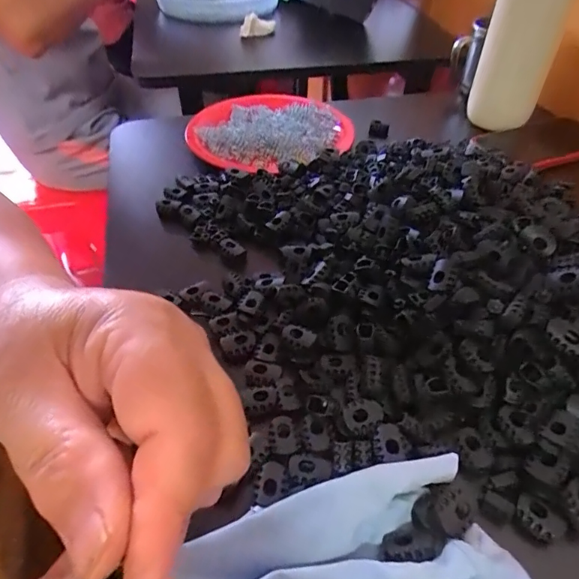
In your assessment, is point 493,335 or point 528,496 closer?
point 528,496

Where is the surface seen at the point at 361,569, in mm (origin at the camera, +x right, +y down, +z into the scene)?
(30, 116, 193)

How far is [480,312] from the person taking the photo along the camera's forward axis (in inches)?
10.13

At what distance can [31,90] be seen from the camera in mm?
759

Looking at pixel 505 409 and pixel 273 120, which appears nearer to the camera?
pixel 505 409

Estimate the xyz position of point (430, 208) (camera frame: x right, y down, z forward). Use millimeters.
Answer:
(94, -54, 312)

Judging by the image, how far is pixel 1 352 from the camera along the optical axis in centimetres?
14.0

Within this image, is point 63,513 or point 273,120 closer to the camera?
point 63,513

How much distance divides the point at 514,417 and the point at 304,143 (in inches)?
12.29

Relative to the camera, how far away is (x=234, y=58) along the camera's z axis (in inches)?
28.87

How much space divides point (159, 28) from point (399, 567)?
88.6 cm

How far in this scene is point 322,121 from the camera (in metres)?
0.480

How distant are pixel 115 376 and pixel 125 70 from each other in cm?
93.1

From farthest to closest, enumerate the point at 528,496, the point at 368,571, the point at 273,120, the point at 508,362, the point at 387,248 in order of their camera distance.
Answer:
the point at 273,120
the point at 387,248
the point at 508,362
the point at 528,496
the point at 368,571

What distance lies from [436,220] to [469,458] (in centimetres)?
14.9

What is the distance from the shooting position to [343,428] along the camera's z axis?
0.788ft

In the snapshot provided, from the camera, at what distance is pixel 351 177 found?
14.47 inches

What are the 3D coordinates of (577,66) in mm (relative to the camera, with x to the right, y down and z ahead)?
(345, -268, 560)

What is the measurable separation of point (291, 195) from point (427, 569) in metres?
0.269

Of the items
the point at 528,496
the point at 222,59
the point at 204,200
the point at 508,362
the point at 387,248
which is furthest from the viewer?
the point at 222,59

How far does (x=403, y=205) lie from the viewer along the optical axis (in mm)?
324

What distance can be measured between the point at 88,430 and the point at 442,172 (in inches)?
11.22

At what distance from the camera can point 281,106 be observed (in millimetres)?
504
